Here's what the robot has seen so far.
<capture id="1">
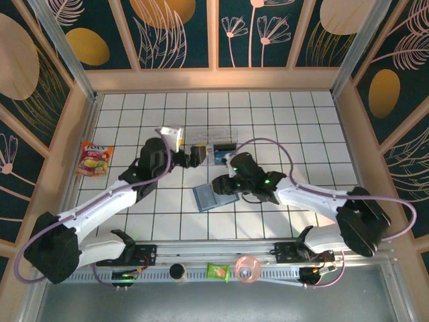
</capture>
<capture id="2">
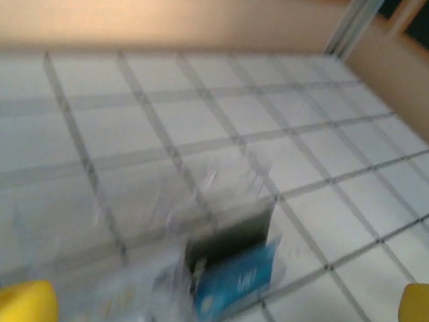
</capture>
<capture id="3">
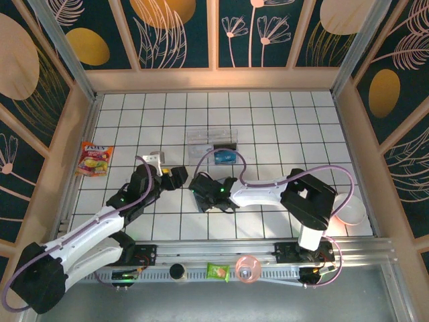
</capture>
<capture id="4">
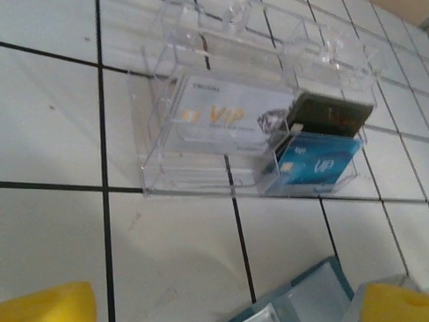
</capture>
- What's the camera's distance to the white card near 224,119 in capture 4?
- ~23.5 centimetres
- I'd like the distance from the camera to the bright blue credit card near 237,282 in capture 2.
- ~29.2 centimetres
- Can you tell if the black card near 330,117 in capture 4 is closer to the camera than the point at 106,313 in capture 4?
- no
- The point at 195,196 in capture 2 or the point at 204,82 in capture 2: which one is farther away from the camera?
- the point at 204,82 in capture 2
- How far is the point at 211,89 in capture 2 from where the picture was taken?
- ~53.6 centimetres
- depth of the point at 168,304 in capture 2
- ~26.4 centimetres
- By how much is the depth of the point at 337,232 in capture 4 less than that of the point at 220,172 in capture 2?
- 10.4 centimetres
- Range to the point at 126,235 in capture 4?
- ~21.7 centimetres
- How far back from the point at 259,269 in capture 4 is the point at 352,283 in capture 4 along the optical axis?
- ~4.2 centimetres
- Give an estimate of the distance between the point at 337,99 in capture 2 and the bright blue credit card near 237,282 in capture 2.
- ~46.6 centimetres
